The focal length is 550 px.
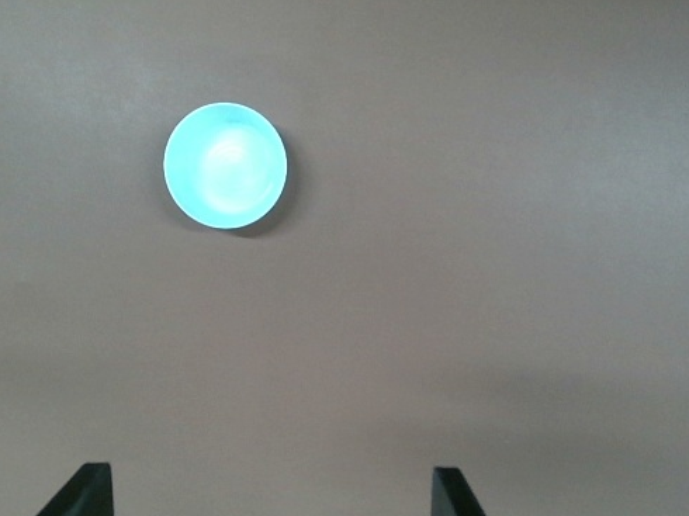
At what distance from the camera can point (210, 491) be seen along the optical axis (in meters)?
0.59

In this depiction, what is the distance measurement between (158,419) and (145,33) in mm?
409

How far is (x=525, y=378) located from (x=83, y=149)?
525mm

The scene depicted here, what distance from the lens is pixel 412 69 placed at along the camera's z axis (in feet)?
1.83

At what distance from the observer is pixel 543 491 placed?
0.60 metres

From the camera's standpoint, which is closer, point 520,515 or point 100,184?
point 100,184

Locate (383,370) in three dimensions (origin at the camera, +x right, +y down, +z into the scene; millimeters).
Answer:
(41, 121, 582)

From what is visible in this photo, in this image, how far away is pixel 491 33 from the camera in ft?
1.82

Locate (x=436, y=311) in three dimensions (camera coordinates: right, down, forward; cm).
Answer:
(9.6, 5.7, 57.8)

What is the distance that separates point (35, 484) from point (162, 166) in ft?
1.28

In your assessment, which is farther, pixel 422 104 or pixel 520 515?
pixel 520 515

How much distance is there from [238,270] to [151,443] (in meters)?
0.22

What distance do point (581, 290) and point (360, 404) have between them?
0.855 ft

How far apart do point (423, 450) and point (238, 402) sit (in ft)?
0.69

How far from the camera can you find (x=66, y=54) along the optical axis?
548 millimetres

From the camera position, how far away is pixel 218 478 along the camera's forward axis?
1.933ft

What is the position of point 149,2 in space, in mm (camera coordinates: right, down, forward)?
(-197, -258, 546)

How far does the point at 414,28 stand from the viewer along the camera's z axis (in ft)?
1.81

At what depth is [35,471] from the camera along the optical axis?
1.920ft

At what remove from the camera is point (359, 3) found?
21.66 inches

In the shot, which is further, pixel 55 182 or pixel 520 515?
pixel 520 515
